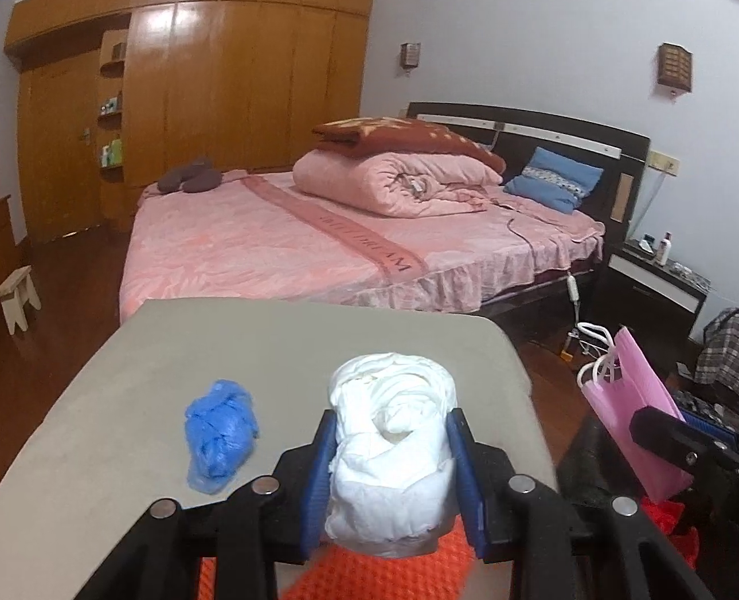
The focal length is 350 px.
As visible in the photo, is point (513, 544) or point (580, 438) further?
point (580, 438)

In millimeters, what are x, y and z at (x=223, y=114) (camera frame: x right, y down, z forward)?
(-1298, -1649, 2596)

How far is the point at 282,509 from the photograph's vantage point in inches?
2.72

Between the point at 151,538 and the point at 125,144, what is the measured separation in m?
3.271

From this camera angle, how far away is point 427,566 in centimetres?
18.1

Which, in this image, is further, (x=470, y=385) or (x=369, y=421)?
(x=470, y=385)

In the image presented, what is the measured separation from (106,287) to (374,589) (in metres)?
2.205

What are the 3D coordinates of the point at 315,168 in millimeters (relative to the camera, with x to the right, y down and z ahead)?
(-225, -536, 1355)

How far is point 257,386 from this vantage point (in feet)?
1.167

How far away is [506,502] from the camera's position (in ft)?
0.221

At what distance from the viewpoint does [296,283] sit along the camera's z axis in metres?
0.730

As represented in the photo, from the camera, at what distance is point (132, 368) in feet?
1.172

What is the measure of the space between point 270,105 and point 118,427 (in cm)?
322.8

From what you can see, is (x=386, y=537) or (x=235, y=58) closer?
(x=386, y=537)

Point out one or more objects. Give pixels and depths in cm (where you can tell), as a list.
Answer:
- pink-covered bed (289, 247): 88.7 cm
- crumpled blue plastic bag (218, 433): 25.1 cm
- grey cloth-covered table (77, 453)

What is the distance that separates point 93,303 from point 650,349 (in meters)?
2.798

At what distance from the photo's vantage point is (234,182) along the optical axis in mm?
1751

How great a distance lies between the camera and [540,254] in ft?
3.861
